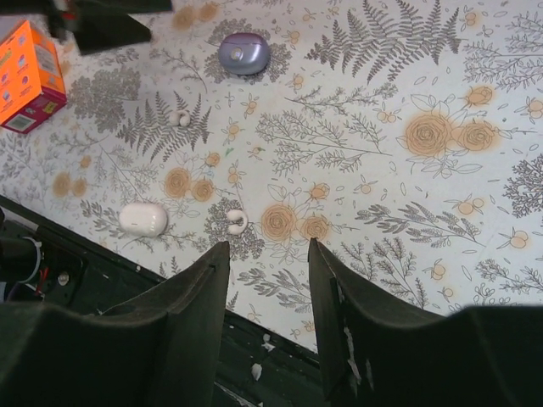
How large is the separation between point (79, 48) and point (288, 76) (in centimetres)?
22.6

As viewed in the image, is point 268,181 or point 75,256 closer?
point 268,181

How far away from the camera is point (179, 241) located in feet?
1.324

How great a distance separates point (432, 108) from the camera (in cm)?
32.0

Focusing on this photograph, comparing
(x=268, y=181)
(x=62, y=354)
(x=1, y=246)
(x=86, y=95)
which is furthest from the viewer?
(x=86, y=95)

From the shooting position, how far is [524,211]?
0.278 meters

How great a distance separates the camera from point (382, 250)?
0.316 m

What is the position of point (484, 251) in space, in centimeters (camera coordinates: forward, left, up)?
(28.4, -18.3, -3.8)

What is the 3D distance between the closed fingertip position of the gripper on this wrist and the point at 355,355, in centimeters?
8.5

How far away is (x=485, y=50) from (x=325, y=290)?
0.328 metres

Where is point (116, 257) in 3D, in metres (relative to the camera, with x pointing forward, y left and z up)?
(0.440, 0.206, -0.066)

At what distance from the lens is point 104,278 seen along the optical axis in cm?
44.2

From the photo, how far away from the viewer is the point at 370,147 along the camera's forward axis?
1.103ft

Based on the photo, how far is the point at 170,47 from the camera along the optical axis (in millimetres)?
464

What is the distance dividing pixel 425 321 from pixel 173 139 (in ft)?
1.366

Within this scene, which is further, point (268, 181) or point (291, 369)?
point (268, 181)

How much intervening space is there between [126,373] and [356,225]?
0.295m

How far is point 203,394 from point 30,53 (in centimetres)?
62.8

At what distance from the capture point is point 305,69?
1.242 feet

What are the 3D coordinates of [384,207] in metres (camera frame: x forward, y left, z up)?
(0.321, -0.109, 0.000)

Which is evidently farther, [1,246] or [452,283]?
[1,246]

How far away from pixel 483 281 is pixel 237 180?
0.860 feet

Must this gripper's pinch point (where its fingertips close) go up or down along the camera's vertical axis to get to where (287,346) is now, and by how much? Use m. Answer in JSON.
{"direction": "down", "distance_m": 0.122}

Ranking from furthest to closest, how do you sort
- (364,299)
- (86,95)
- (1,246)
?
(86,95)
(1,246)
(364,299)

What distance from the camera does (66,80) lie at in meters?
0.541

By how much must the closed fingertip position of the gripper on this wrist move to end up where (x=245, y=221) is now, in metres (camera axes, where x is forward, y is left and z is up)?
(0.219, 0.027, 0.003)

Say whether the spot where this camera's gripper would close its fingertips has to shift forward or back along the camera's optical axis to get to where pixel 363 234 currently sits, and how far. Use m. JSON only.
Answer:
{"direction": "forward", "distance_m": 0.175}
